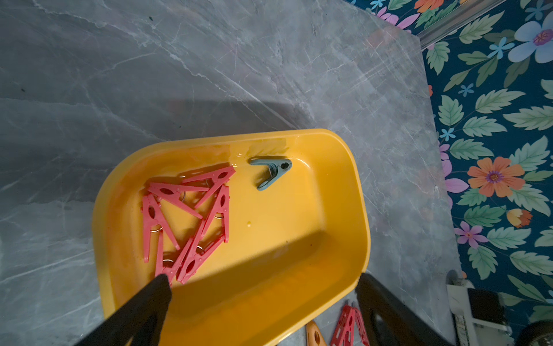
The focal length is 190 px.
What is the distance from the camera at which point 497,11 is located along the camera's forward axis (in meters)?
0.43

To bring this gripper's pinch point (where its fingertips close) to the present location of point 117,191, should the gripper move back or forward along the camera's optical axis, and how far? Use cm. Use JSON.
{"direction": "forward", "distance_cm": 3.7}

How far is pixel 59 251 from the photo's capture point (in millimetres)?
153

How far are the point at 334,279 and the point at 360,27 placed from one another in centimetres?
43.9

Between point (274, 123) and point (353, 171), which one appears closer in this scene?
point (353, 171)

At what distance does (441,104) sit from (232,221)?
64.3 cm

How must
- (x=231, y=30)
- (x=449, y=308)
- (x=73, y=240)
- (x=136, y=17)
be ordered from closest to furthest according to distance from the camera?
(x=73, y=240) < (x=136, y=17) < (x=231, y=30) < (x=449, y=308)

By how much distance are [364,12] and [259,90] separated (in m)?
0.34

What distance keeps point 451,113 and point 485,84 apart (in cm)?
7.8

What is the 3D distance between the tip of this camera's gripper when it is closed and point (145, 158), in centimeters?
11.1

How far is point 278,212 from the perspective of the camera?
24.3 cm

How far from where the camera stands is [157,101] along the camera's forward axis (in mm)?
199

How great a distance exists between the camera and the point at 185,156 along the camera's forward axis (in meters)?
0.16

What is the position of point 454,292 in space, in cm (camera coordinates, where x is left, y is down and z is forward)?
(-39.0, 23.2, 40.2)

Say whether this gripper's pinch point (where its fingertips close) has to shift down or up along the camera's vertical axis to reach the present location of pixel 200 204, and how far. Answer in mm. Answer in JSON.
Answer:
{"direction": "up", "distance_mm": 22}

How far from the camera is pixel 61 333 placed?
0.484 feet

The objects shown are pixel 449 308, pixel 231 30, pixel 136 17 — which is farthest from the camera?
pixel 449 308

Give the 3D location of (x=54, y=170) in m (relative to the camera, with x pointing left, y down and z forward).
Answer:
(0.174, -0.003, 0.157)

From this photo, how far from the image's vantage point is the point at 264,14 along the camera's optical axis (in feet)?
0.92

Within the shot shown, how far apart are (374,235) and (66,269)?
388 millimetres

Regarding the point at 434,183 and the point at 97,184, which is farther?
the point at 434,183

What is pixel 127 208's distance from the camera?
16.7 centimetres

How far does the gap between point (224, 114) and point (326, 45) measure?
0.23 metres

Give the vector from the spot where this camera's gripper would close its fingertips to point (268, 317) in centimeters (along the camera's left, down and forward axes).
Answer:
(-0.1, 6.9, 7.7)

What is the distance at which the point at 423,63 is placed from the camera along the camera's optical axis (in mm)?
497

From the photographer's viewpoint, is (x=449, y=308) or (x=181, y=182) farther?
(x=449, y=308)

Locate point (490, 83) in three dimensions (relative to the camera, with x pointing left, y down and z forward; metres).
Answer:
(-0.518, -0.197, 0.448)
